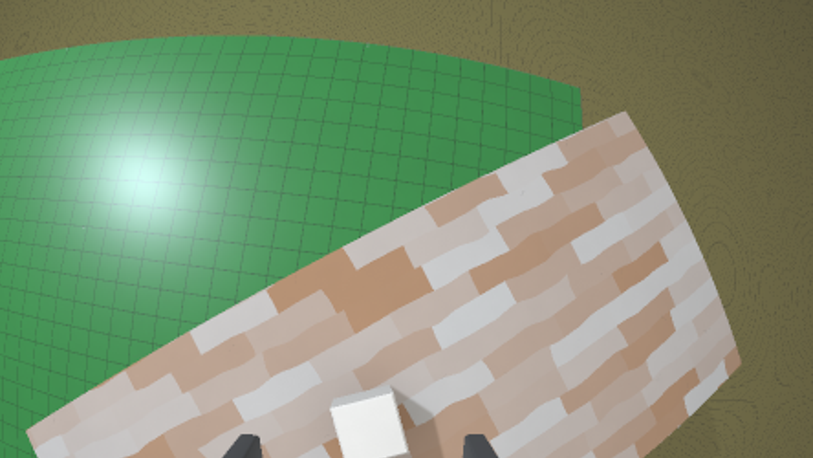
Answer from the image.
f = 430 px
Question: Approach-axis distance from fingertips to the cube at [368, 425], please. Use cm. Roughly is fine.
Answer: About 10 centimeters, forward only.

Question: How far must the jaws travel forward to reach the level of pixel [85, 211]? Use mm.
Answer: Roughly 171 millimeters.

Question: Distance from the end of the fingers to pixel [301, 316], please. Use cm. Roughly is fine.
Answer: Something like 16 centimeters.

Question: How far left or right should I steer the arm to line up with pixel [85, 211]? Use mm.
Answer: Approximately 236 millimeters left.

